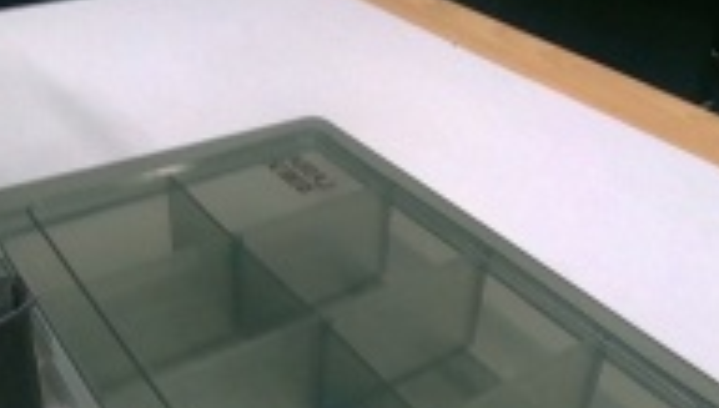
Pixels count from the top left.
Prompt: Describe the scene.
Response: A translucent grey-green box divided into compartments fills the lower part of the view, with some dark markings near its far corner. It sits on a plain white surface with a light wood-coloured strip along the far edge. The area beyond that is dark.

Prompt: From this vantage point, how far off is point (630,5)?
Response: 151.5 cm

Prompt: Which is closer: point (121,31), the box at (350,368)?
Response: the box at (350,368)

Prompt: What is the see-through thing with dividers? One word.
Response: Box

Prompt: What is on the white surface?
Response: A translucent grey-green box with compartments is on the white surface.

